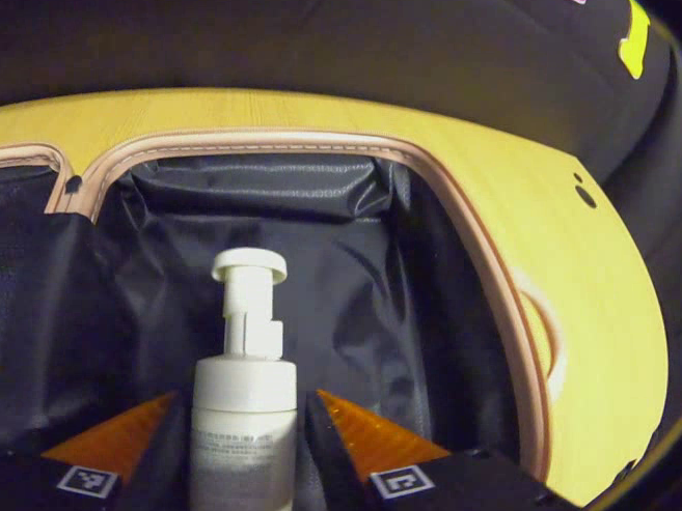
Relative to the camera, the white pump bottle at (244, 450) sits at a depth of 9 centimetres.
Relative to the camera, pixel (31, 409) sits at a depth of 7 centimetres.
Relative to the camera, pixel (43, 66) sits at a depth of 18 centimetres.
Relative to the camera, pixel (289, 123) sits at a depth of 32 centimetres.
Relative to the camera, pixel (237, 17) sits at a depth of 21 centimetres.
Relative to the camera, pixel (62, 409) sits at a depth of 8 centimetres.
